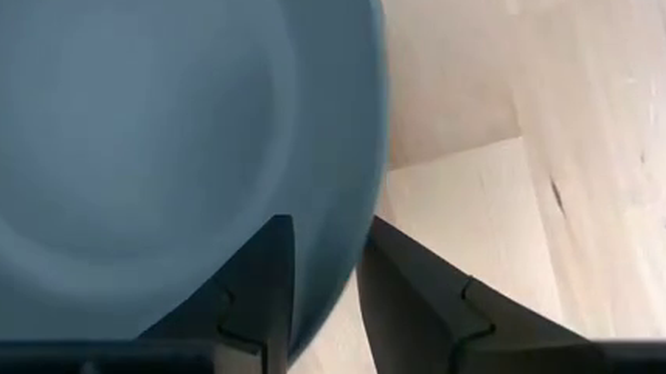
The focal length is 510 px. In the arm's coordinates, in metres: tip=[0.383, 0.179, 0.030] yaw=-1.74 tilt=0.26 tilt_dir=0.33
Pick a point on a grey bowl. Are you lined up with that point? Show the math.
Grey bowl: pixel (86, 98)
Going straight down, the gripper lands at: (337, 195)
Gap right in the image ≈ -0.075 m
Gap up in the image ≈ 0.028 m
Image right, in the arm's axes = (cos(yaw), sin(yaw)) = (cos(-1.74), sin(-1.74)) = (-0.168, -0.986)
Image up, in the arm's axes = (-sin(yaw), cos(yaw)) = (0.986, -0.168)
Move = gap right × image right + gap up × image up = -0.075 × (-0.168, -0.986) + 0.028 × (0.986, -0.168) = (0.040, 0.069) m
Goal = tip + move = (0.383, 0.179) + (0.040, 0.069) = (0.423, 0.248) m
Length of the move = √(0.040² + 0.069²) = 0.080 m
Lined up (within 0.02 m)? 0.080 ≥ 0.02, so no
